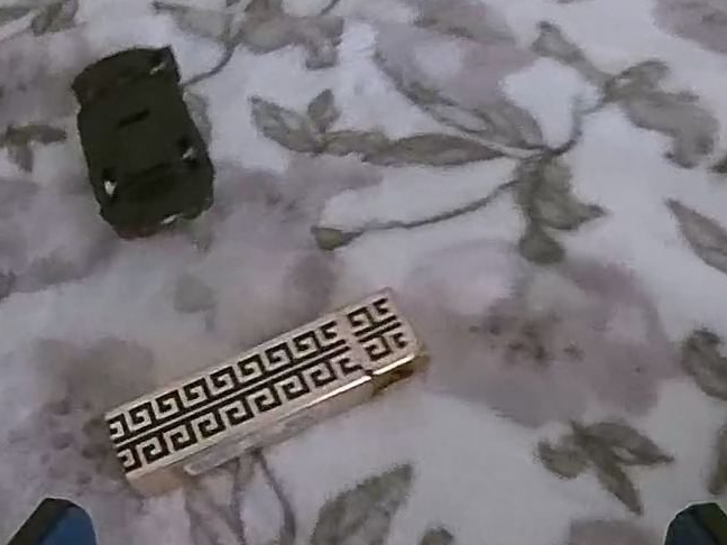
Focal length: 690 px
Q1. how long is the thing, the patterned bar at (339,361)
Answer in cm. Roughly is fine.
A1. 8 cm

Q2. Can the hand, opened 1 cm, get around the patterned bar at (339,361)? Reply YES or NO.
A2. NO

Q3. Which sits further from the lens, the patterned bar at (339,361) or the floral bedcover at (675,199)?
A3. The floral bedcover

